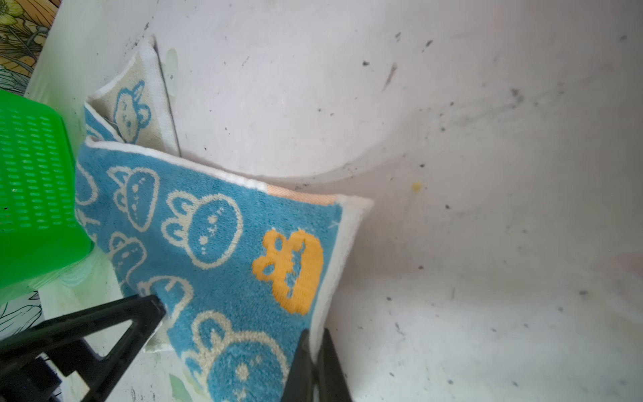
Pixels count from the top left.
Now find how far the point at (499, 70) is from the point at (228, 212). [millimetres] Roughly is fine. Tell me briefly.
About 156 millimetres apart.
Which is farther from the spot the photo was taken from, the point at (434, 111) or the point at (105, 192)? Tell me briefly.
The point at (105, 192).
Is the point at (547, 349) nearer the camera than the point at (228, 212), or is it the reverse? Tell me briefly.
the point at (547, 349)
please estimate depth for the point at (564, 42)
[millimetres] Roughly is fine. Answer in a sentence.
It's about 78 millimetres away.
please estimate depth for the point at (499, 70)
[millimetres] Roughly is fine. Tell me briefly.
87 millimetres.
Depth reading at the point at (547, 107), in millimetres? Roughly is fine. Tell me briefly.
Maybe 82 millimetres.
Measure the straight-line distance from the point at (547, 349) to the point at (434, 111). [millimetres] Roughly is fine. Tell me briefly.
Straight line: 101 millimetres.
